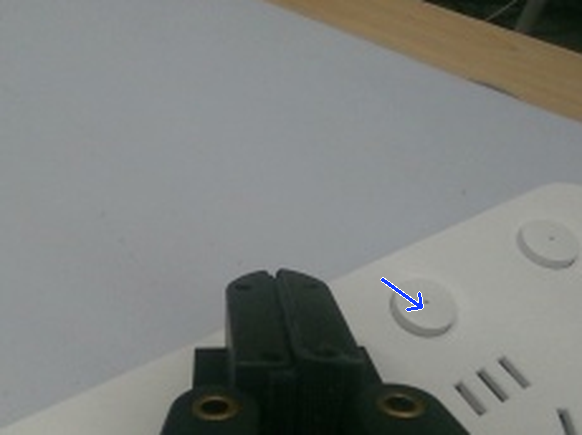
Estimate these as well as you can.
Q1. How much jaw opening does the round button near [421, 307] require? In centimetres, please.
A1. 1.4 centimetres.

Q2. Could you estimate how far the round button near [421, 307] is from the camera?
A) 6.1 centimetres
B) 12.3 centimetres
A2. B

